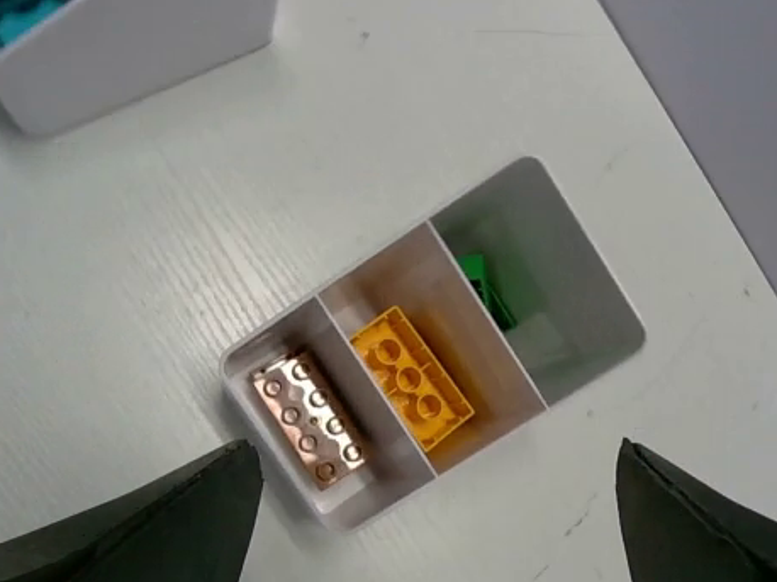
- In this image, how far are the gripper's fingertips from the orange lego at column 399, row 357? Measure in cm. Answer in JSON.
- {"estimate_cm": 16.5}
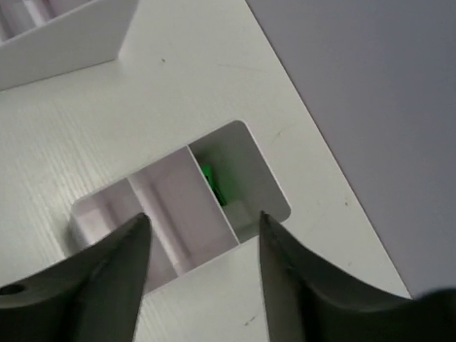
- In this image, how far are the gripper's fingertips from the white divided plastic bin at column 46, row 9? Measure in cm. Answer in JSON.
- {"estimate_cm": 37.5}
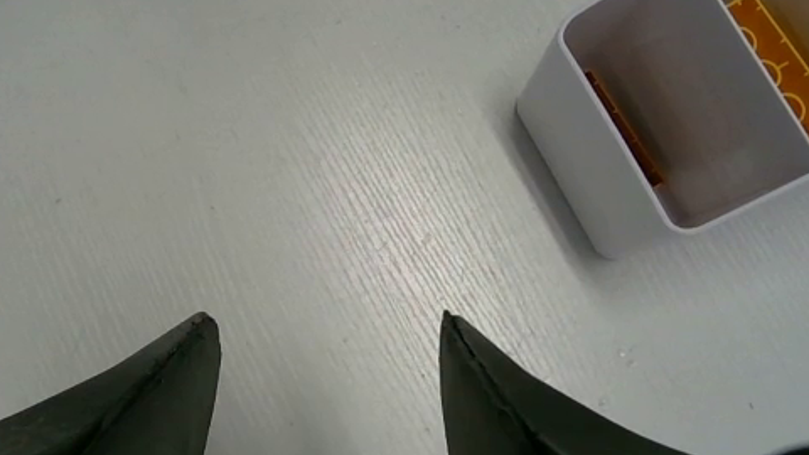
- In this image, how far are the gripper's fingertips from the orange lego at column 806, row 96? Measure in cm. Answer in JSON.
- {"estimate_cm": 22.5}
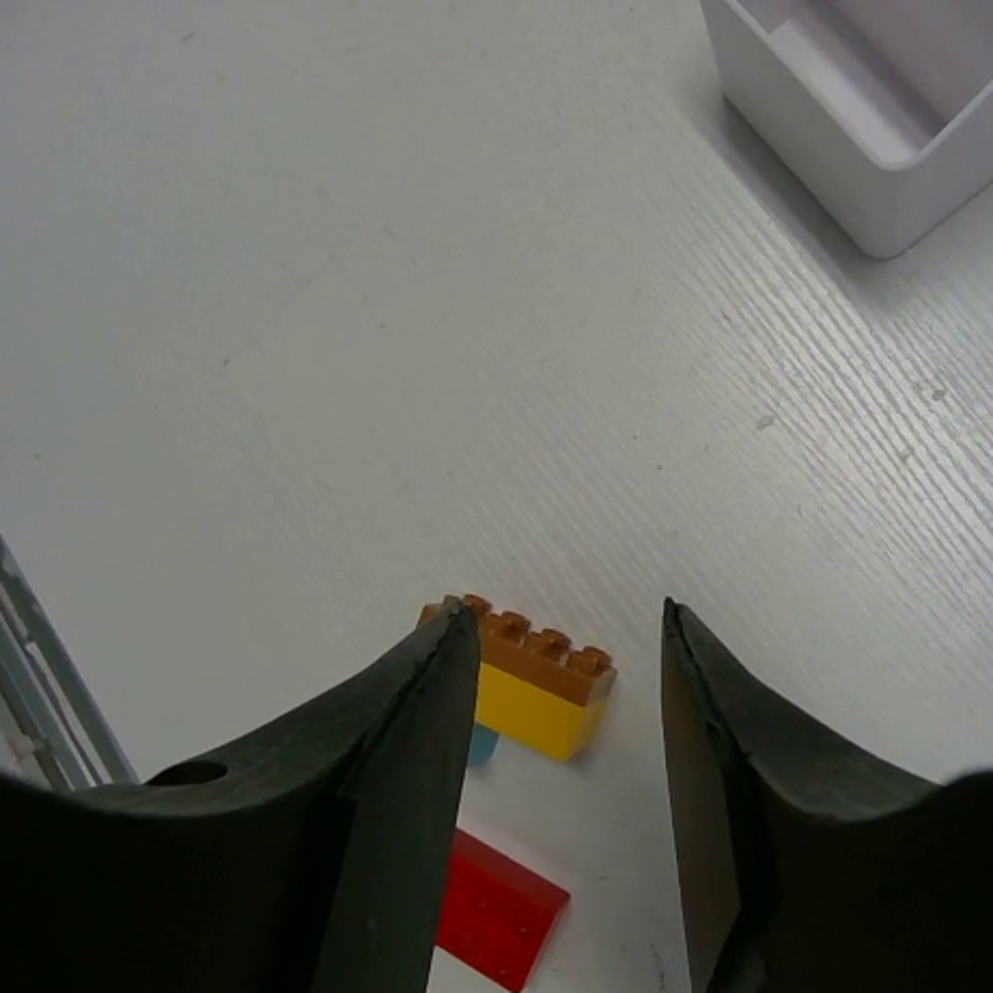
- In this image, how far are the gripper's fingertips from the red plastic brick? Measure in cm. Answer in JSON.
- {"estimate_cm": 17.7}
